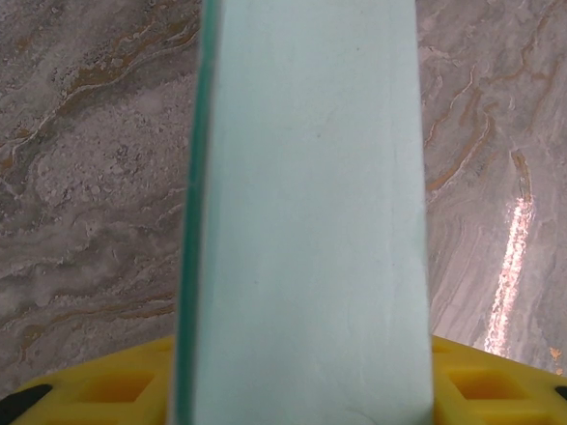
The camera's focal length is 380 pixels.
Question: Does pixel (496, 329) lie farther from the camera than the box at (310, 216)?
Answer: yes

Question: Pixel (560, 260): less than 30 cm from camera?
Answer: yes

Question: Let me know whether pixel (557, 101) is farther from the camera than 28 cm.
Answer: no

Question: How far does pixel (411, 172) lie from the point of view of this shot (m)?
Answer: 0.065 m

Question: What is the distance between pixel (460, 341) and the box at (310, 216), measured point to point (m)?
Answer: 0.127 m

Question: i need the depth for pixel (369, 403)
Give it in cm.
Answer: 5.7 cm

